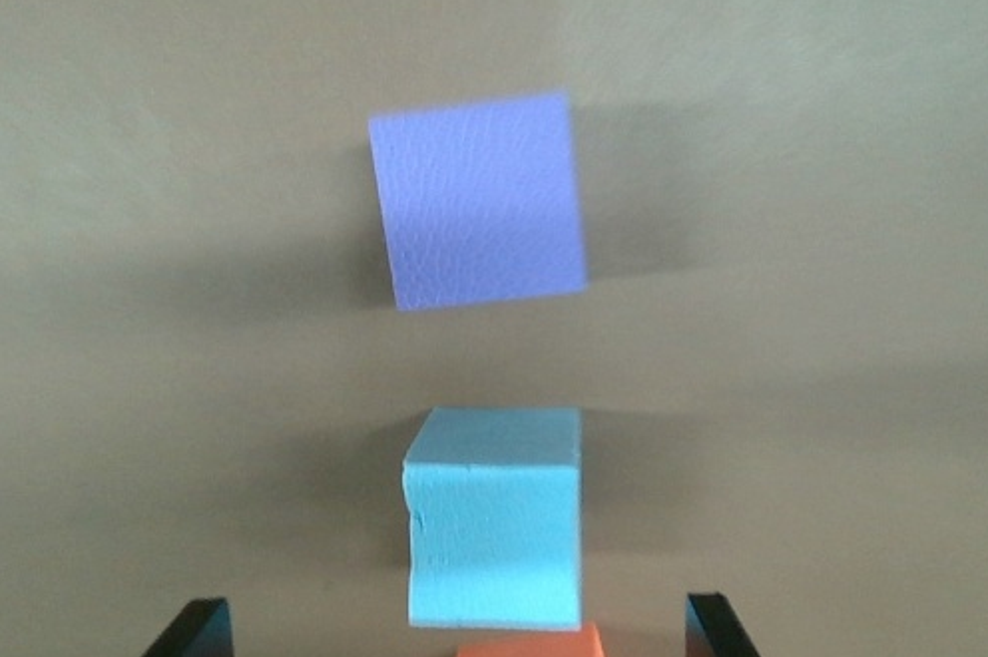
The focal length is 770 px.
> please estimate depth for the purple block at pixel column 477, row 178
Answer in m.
0.233 m
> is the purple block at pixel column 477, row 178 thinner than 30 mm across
no
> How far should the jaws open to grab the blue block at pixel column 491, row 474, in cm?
5.5 cm
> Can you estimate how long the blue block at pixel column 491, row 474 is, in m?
0.081 m
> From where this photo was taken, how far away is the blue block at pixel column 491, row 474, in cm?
25.1 cm
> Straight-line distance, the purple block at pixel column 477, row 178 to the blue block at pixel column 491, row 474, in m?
0.095 m
